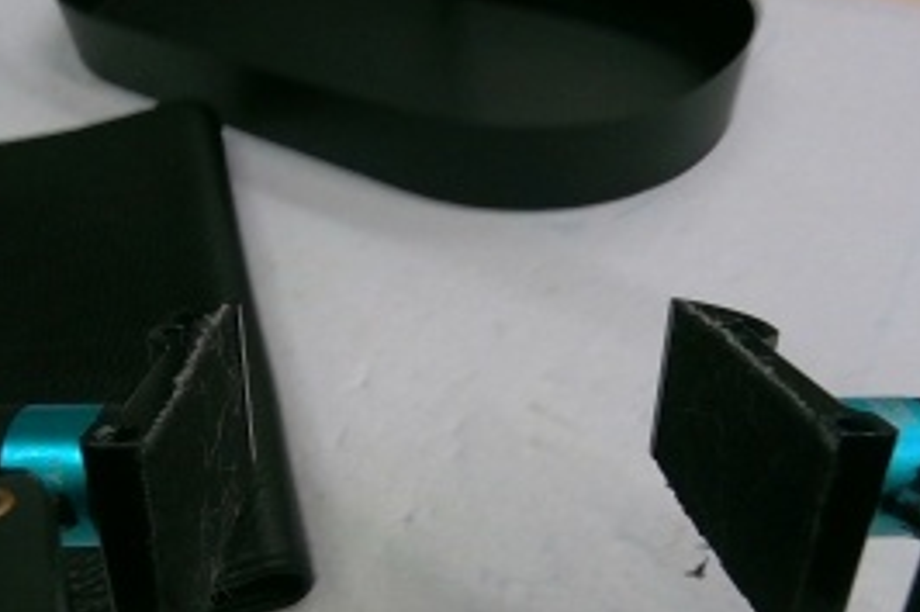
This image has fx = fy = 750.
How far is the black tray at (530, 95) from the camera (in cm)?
27.1
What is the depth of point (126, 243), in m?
0.209
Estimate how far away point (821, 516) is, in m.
0.076
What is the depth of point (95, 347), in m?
0.183
